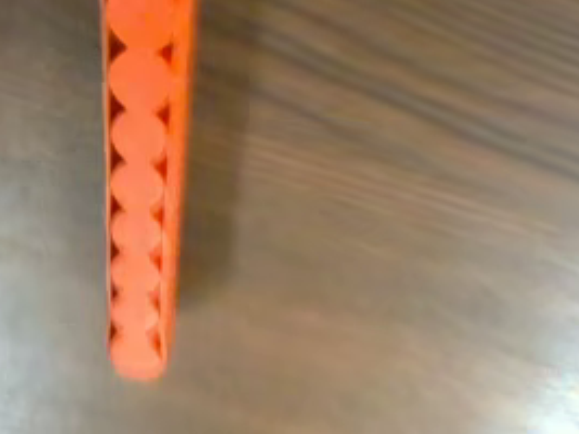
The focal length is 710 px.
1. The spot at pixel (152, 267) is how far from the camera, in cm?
Approximately 17.8 centimetres.
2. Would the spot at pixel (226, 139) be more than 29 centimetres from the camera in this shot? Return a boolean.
False
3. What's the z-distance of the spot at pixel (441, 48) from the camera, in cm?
Approximately 16.3 centimetres.
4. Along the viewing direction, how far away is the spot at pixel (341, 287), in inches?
Approximately 7.7 inches.
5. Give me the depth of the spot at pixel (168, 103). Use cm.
Approximately 15.4 centimetres.
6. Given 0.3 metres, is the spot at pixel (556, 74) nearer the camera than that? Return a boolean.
True
